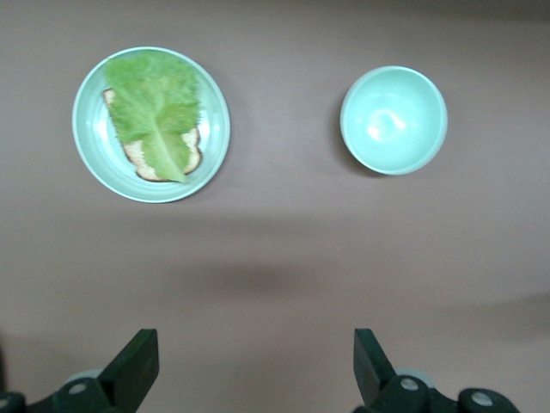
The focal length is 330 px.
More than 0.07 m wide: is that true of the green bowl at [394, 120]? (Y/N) Y
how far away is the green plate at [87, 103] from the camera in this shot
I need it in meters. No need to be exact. around 0.43 m
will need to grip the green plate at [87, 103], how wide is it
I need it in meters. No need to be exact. around 0.20 m
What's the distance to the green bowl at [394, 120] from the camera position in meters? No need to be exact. around 0.46 m
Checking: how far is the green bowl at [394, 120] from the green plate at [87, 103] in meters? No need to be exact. around 0.41 m
